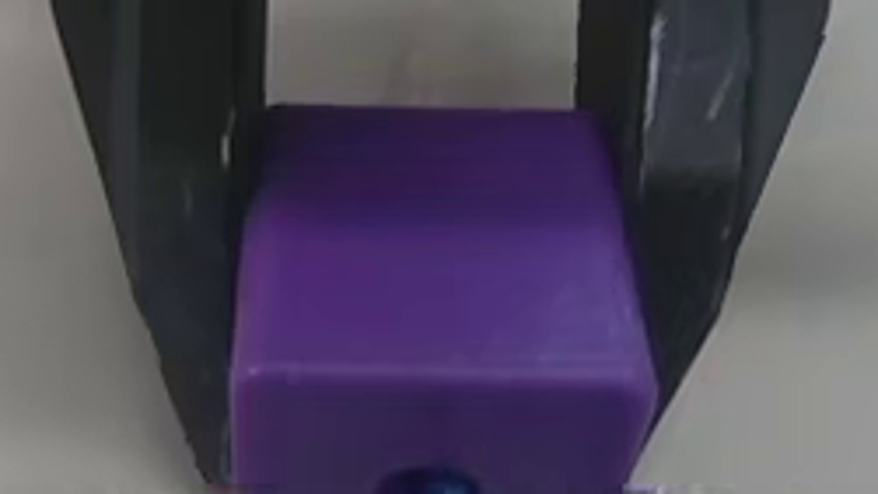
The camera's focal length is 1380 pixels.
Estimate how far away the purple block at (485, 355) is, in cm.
9.4
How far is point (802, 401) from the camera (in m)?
0.126
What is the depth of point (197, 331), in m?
0.105
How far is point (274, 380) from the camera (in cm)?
9.4
